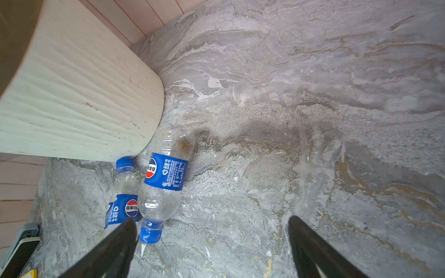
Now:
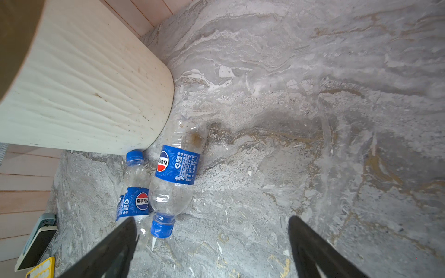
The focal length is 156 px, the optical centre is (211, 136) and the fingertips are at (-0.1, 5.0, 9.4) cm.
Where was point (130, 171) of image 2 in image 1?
[119, 178]
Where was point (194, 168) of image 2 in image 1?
[182, 175]
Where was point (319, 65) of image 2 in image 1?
[296, 80]
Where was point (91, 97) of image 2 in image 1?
[82, 106]
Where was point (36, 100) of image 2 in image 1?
[26, 109]
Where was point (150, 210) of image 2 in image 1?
[140, 217]
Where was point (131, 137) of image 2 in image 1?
[121, 145]
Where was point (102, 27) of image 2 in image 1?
[94, 40]
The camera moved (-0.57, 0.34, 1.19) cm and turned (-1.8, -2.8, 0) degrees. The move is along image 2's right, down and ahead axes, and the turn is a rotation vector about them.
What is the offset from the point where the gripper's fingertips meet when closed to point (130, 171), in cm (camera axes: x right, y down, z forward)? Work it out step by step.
Same point in image 1: (119, 178)
Lens distortion: small
With the camera's turn undone = (119, 178) rotated by (1.8, 2.8, 0) degrees = (130, 172)
Disparity in y = 172 - 171 = 1 px, too small to triangulate
Estimated depth ~ 28.5 cm
Right of the camera ~ -14.9 cm
Down from the camera ~ 5.9 cm
Offset = (right, down, depth) - fingertips = (-14.9, 5.9, 28.5) - (-0.1, 5.0, 9.4) = (-14.8, 0.9, 19.1) cm
Between the fingers? no
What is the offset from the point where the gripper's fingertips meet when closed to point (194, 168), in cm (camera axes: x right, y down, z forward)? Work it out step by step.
Same point in image 1: (182, 175)
Lens distortion: small
With the camera's turn undone = (182, 175) rotated by (1.8, 2.8, 0) degrees = (190, 170)
Disparity in x = 190 - 194 = -4 px, too small to triangulate
Estimated depth ~ 21.4 cm
Right of the camera ~ -2.3 cm
Down from the camera ~ 4.1 cm
Offset = (right, down, depth) - fingertips = (-2.3, 4.1, 21.4) - (-0.1, 5.0, 9.4) = (-2.2, -0.9, 12.0) cm
Between the fingers? no
